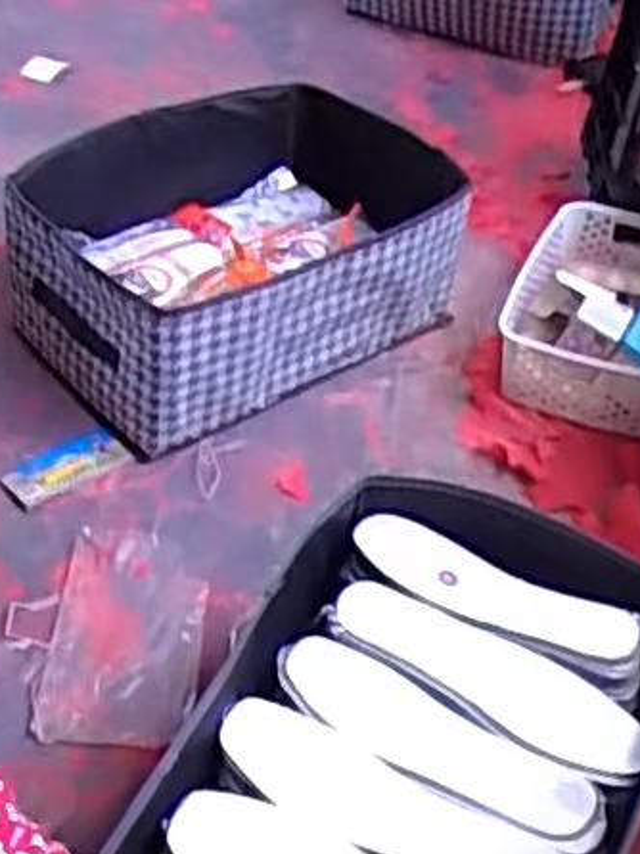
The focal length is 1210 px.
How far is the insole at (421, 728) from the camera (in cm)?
81.4
